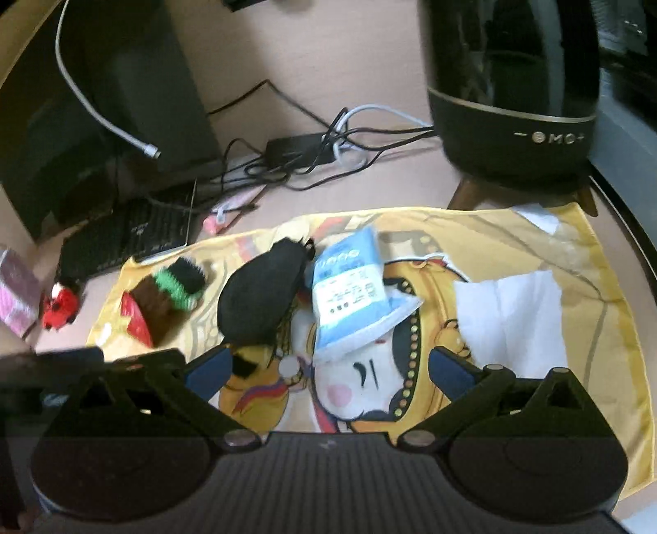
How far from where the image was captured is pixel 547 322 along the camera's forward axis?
0.200 meters

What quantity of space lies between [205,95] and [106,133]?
0.185 m

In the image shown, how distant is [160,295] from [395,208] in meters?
0.298

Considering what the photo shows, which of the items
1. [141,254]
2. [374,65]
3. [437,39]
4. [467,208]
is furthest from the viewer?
[141,254]

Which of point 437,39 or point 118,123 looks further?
point 118,123

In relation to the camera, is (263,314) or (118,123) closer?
(263,314)

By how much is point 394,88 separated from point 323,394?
1.458 feet

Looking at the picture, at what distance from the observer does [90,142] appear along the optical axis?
356 millimetres

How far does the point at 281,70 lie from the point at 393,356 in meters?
0.446

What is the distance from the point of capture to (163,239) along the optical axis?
430 millimetres

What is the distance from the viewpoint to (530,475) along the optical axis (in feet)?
0.120

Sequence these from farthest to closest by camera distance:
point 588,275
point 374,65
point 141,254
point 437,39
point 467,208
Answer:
point 141,254 → point 374,65 → point 467,208 → point 588,275 → point 437,39

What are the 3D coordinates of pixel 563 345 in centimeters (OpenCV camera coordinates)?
(20.4, 6.0, 19.9)

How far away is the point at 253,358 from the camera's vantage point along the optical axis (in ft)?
0.932

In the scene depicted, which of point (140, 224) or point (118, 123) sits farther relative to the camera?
point (140, 224)

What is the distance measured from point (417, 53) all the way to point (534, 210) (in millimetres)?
286

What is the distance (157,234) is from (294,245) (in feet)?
0.863

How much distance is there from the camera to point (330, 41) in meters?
0.363

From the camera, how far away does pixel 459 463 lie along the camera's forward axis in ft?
0.146

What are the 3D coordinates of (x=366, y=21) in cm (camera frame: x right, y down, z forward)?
(5.8, -37.3, 33.1)

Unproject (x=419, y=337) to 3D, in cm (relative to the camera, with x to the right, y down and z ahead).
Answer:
(8.1, 5.4, 25.5)

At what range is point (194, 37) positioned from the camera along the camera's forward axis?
1.139 feet

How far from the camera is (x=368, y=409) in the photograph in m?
0.225
